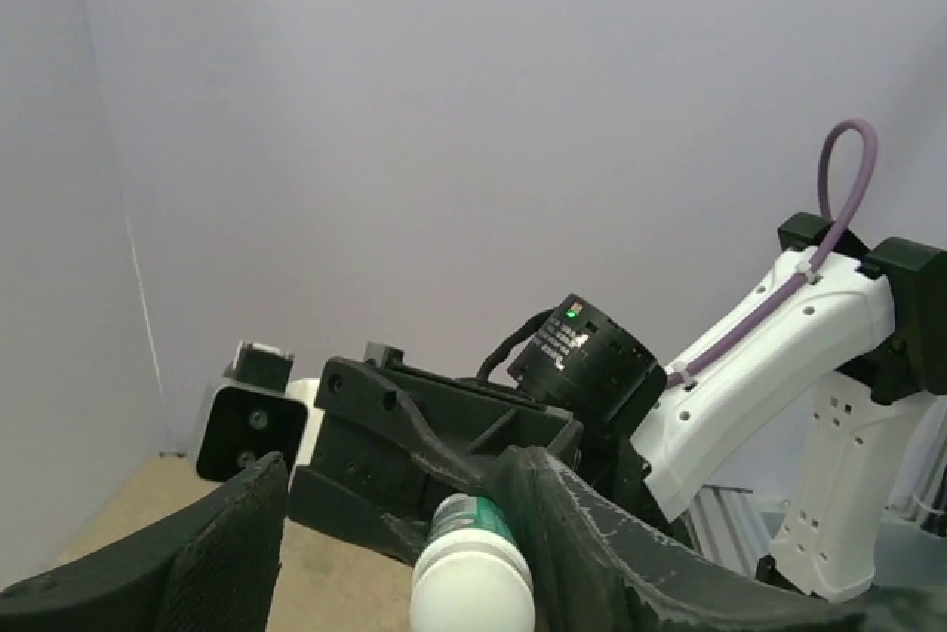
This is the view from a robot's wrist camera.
What's the left-right separation from the fingertips to the small white cap near <470, 597> in centimeters?
=> Right by 1.2 cm
